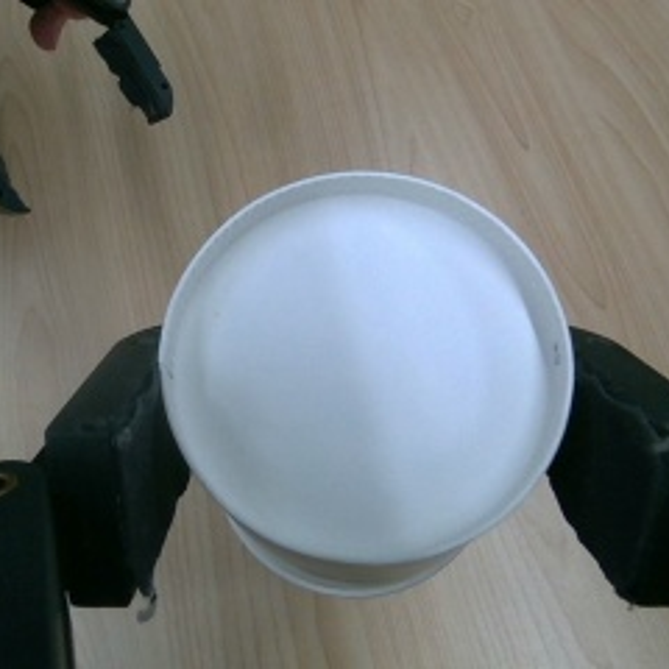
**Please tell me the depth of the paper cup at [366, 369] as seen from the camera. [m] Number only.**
0.083

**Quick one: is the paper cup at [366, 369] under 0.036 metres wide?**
nope

